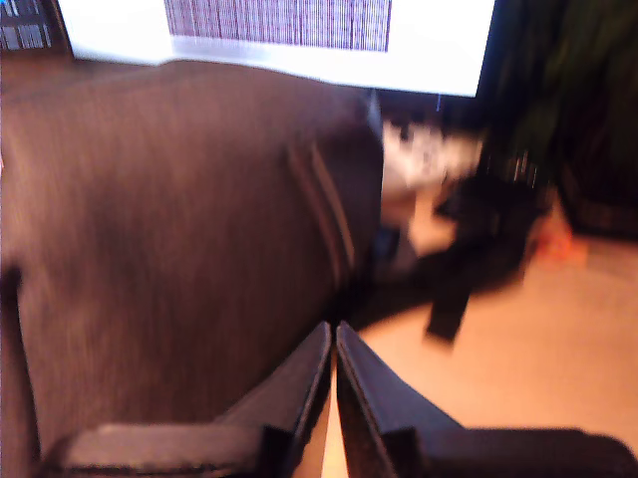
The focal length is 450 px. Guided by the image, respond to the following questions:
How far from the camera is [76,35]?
60.5 centimetres

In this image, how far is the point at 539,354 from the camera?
381mm

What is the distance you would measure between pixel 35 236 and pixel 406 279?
1.073ft

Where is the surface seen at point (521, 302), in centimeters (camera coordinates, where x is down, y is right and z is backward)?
(5.7, 18.4, -42.4)

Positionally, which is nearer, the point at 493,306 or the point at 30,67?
the point at 493,306

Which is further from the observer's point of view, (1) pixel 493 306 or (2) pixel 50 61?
(2) pixel 50 61

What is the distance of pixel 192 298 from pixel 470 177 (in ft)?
1.326

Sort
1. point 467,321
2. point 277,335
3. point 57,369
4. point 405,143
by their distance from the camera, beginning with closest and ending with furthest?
point 57,369 → point 277,335 → point 467,321 → point 405,143

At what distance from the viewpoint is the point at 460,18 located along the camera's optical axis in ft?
1.540

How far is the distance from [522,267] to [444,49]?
0.247 metres

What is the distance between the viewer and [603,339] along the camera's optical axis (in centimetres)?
39.2

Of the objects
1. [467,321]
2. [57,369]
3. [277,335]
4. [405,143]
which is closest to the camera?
[57,369]

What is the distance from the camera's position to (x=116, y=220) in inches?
8.26

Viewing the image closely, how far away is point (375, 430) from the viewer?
0.257 ft

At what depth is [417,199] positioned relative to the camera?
0.535 meters

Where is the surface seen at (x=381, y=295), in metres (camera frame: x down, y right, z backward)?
(0.051, 0.053, -0.429)

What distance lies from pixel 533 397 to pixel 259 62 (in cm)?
46.5

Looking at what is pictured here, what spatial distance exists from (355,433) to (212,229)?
0.168 m

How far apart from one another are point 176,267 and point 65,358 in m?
0.060

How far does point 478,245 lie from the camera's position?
1.572 feet

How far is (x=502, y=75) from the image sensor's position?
50.2 cm

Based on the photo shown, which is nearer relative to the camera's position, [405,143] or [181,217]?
[181,217]

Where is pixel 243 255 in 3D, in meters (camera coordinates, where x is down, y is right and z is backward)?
(0.008, -0.047, -0.256)
